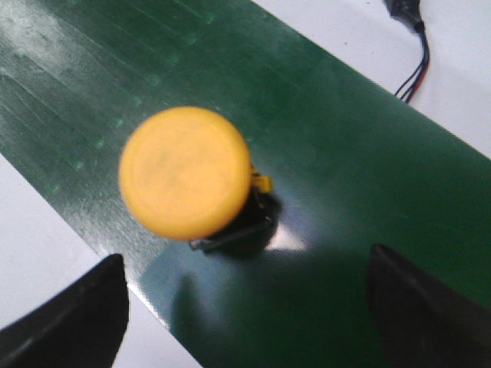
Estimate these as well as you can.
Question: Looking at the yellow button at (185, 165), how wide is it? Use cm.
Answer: 3.1

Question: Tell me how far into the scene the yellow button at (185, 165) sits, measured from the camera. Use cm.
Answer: 8.5

